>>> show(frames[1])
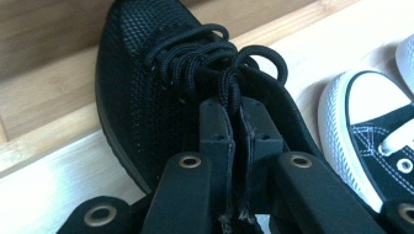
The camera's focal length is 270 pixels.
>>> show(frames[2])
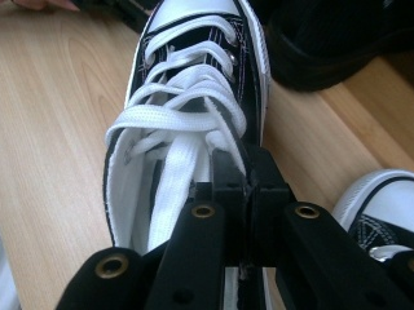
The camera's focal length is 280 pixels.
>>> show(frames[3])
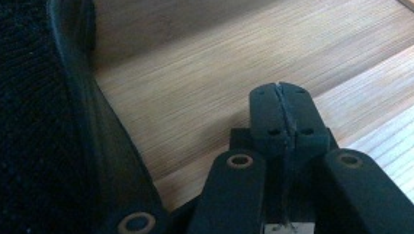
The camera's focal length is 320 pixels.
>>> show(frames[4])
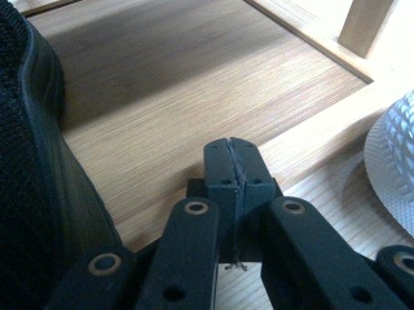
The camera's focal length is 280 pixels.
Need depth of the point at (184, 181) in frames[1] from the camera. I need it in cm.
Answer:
6.6
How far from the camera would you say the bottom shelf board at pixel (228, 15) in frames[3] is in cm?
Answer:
15.7
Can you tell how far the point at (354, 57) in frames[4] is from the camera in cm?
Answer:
15.6
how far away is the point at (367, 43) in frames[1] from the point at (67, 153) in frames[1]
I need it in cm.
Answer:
32.6
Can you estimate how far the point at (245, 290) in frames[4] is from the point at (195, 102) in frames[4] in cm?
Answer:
9.2
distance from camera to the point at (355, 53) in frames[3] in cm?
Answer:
13.4
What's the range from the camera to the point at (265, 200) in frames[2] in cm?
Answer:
7.9
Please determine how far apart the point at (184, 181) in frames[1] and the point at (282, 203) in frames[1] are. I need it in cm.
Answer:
2.9
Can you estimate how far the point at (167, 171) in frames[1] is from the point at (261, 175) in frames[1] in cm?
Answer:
3.1
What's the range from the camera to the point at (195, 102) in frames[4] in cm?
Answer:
14.8
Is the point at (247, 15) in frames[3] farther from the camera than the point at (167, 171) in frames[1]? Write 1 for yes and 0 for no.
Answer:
1
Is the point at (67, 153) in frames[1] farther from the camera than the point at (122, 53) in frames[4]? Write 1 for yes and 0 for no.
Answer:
1
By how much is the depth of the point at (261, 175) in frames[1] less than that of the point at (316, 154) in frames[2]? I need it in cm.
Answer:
17.2
